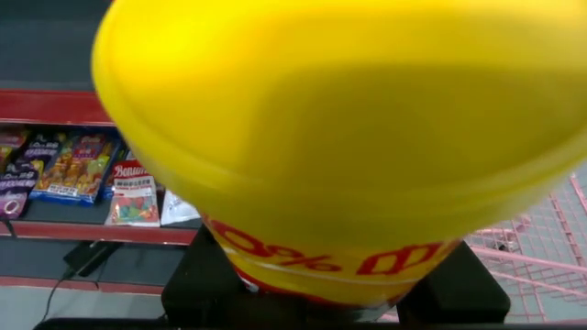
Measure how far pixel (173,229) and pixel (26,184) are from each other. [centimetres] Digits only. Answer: 40.1
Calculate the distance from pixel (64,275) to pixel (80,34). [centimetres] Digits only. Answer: 93.7
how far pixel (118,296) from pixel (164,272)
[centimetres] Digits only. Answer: 21.8
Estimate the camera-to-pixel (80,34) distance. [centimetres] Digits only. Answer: 41.0
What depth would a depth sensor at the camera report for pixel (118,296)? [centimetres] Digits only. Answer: 107.3
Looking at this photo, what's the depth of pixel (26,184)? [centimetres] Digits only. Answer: 74.1
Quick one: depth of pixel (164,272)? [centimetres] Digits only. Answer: 102.1
